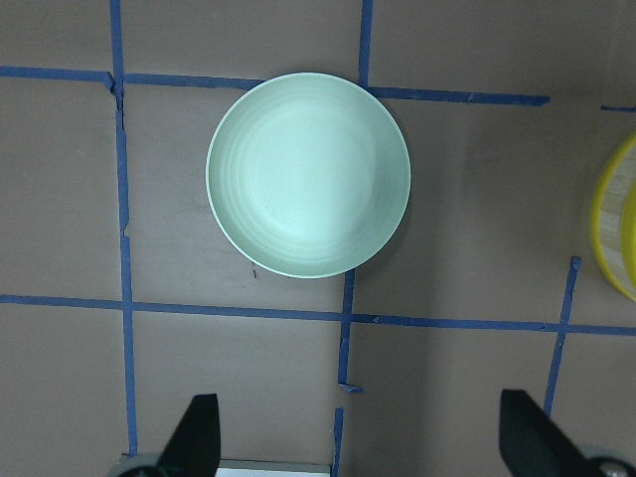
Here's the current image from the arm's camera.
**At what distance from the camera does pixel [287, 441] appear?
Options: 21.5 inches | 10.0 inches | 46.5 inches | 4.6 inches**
21.5 inches

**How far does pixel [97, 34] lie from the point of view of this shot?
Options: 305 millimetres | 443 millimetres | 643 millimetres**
443 millimetres

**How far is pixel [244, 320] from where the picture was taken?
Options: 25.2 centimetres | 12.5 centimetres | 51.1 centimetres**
51.1 centimetres

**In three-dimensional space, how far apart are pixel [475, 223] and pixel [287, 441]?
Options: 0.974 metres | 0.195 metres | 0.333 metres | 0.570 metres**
0.333 metres

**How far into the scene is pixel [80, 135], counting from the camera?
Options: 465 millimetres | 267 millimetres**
465 millimetres

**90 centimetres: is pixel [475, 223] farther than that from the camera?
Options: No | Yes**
No

